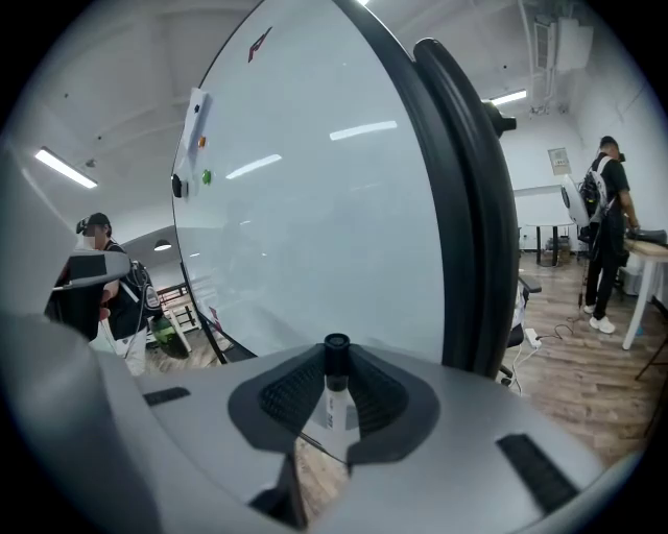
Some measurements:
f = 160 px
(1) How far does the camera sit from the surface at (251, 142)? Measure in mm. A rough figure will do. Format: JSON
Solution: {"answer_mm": 148}
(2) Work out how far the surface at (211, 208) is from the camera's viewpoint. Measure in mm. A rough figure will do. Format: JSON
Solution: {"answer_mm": 255}
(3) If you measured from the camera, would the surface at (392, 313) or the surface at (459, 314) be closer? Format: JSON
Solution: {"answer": "surface at (459, 314)"}
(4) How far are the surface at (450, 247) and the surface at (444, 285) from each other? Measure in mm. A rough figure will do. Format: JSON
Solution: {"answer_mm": 23}
